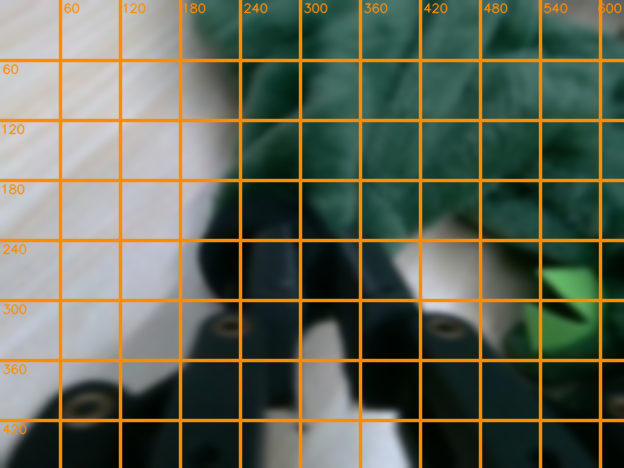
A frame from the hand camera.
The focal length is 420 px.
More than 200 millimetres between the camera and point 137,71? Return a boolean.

False

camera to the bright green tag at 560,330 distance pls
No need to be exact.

118 millimetres

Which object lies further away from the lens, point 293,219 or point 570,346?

Point 570,346

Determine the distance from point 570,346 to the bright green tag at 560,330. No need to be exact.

5 millimetres

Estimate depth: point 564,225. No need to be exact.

126 millimetres

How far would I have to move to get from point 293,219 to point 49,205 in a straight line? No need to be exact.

80 millimetres

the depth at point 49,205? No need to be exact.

120 millimetres

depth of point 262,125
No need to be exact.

108 millimetres

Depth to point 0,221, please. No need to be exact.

115 millimetres

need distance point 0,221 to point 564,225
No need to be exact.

162 millimetres

